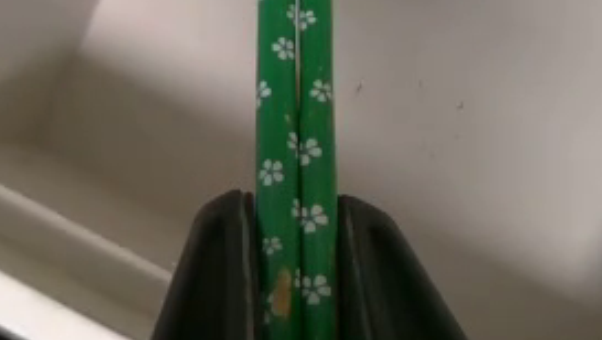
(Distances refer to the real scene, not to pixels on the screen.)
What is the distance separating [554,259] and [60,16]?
0.294m

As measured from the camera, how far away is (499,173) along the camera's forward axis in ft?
1.335

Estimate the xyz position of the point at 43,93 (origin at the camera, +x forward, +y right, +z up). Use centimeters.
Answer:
(38.8, -14.2, 4.2)

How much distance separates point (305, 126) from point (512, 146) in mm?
297

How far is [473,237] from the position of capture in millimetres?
406

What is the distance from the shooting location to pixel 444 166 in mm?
406

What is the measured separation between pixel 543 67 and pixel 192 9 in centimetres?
19.3

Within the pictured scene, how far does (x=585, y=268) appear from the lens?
1.328 feet

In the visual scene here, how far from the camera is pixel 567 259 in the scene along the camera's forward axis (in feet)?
1.332

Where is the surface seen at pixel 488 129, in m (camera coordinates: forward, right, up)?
(0.407, 0.100, 0.021)

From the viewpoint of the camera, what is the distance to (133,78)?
1.337ft

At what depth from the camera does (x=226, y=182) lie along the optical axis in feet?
1.334

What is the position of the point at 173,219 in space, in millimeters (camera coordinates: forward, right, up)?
(397, -72, -28)

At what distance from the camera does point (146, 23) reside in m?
0.407

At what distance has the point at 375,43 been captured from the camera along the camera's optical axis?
406 mm

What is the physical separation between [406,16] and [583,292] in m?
0.179

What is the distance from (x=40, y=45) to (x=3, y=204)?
0.121 meters
